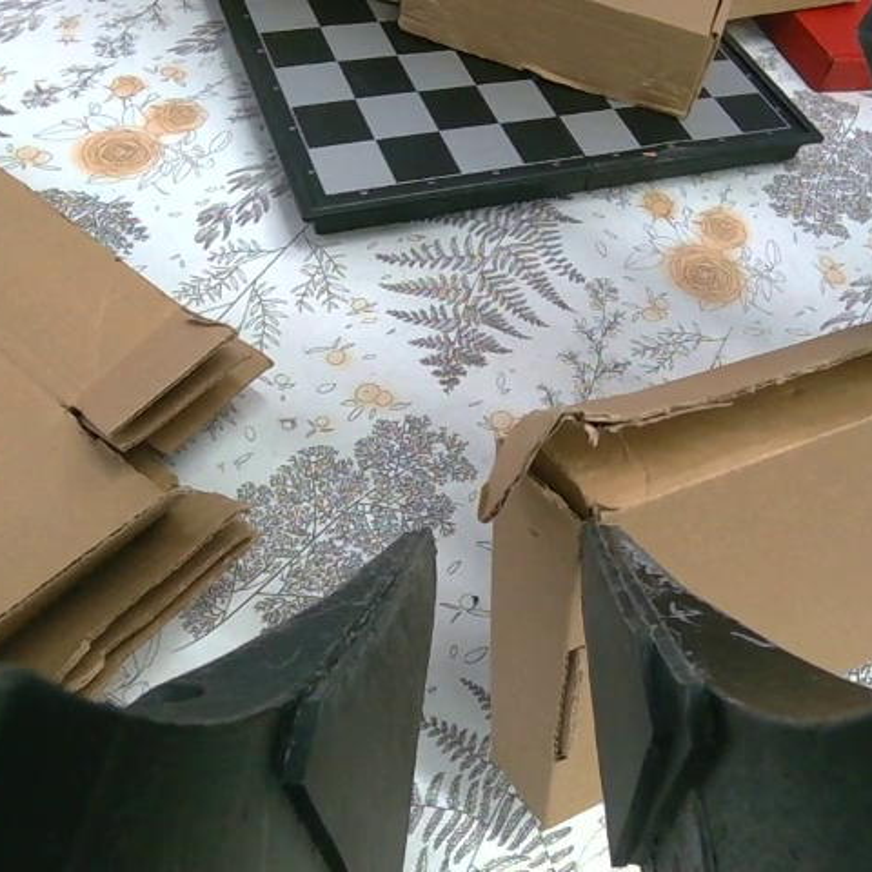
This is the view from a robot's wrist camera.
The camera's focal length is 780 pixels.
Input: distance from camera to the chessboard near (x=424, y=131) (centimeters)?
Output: 41.6 centimetres
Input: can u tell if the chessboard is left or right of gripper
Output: left
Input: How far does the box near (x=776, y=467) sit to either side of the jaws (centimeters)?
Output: right by 5.8 centimetres
